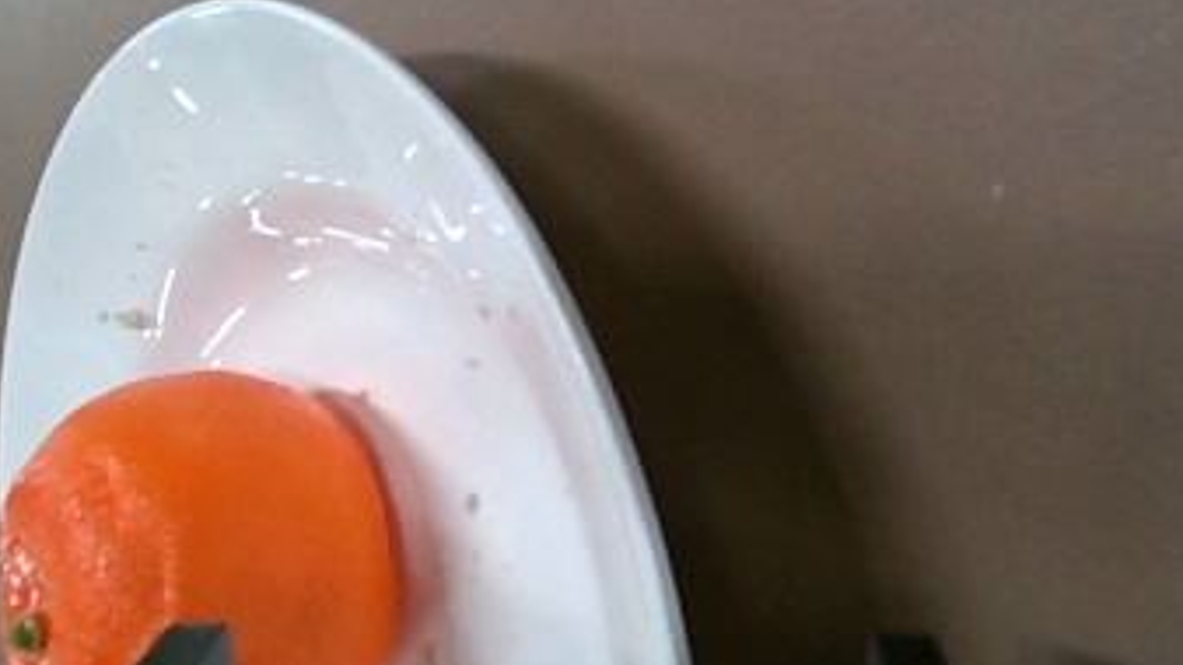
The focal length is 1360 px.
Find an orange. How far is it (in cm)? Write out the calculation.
Position in the image: (201, 572)
Edges: (0, 533), (404, 619)
Size in pixels = sqrt((404 - 0)^2 + (619 - 533)^2) = 413 px
Actual size ≈ 7.1 cm
Depth = focal length * actual size / size in pixels = 1360 * 7.1 / 413 = 23.4 cm
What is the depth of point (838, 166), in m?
0.180
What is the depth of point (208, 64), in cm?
24.0
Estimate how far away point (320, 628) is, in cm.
22.6
